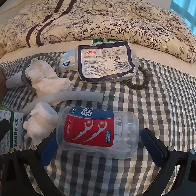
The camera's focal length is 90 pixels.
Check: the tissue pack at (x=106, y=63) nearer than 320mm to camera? yes
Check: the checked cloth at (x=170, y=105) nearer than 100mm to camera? no
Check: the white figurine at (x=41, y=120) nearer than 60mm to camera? no
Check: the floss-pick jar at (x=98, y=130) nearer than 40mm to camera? no
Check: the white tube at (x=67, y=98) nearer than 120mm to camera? no
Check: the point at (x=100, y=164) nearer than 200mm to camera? yes
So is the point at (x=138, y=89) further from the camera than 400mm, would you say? no
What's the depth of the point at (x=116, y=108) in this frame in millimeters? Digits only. 158
